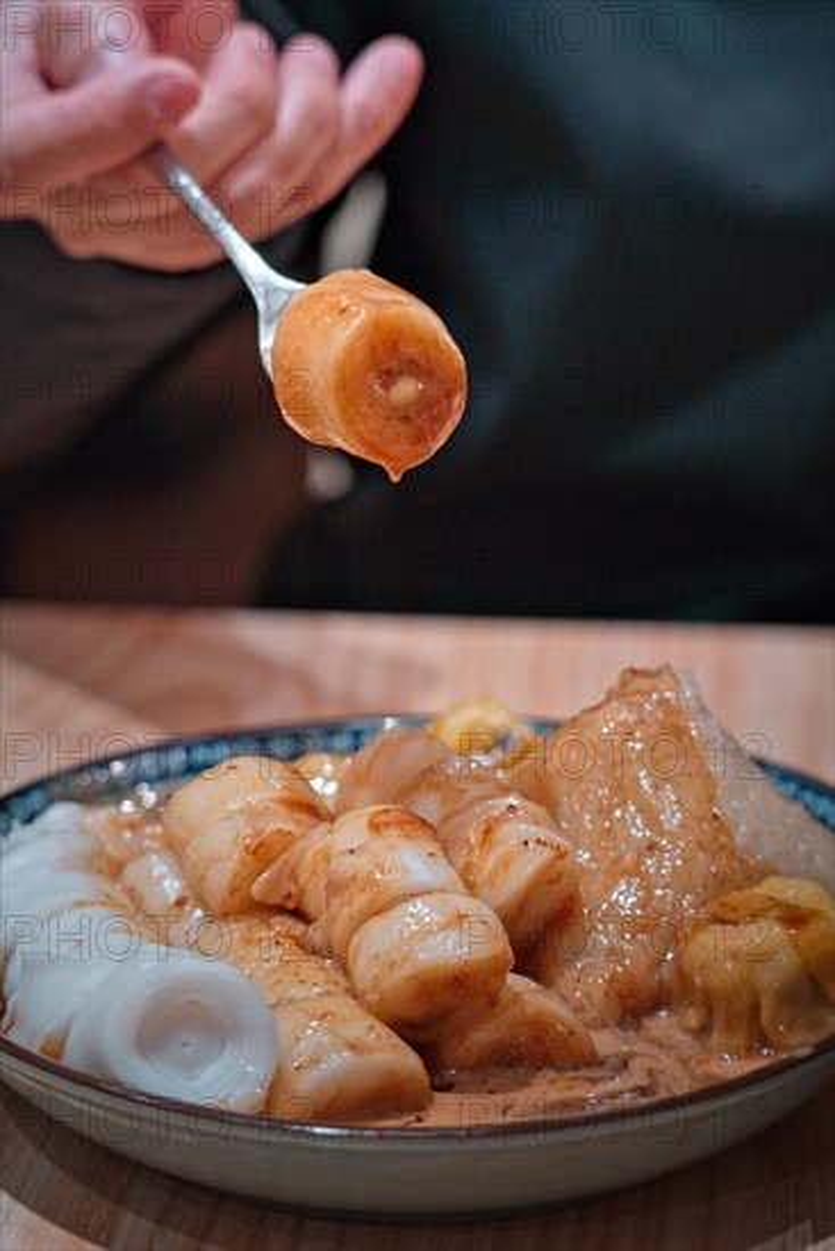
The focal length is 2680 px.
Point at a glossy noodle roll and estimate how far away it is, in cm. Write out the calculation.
Location: (394, 917)
Edge pixels: (310, 833), (483, 1006)
Apparent size = √((483 − 310)² + (1006 − 833)²) = 245 px
Real size ≈ 5.3 cm
Depth = focal length × real size ÷ apparent size = 2680 × 5.3 ÷ 245 = 58.0 cm
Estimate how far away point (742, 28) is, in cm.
94.8
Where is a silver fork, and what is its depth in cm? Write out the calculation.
Location: (233, 246)
Edge pixels: (160, 144), (271, 376)
Apparent size = √((271 − 160)² + (376 − 144)²) = 257 px
Real size ≈ 6.4 cm
Depth = focal length × real size ÷ apparent size = 2680 × 6.4 ÷ 257 = 66.7 cm
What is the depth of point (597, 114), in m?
0.96
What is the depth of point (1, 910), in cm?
63.5
